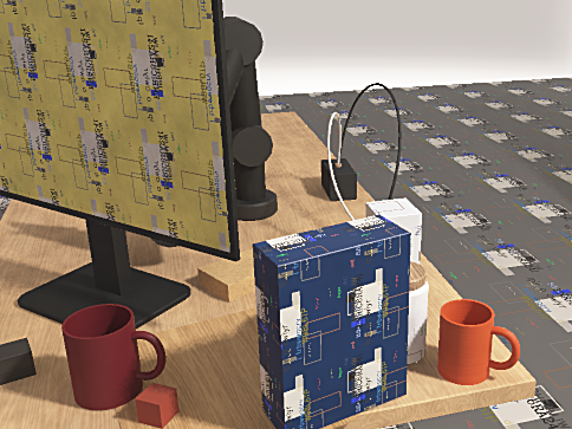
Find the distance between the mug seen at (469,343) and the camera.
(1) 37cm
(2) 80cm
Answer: (2) 80cm
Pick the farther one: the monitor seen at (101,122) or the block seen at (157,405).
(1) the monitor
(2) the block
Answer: (1) the monitor
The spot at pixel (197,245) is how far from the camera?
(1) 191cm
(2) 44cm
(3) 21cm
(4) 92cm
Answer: (4) 92cm
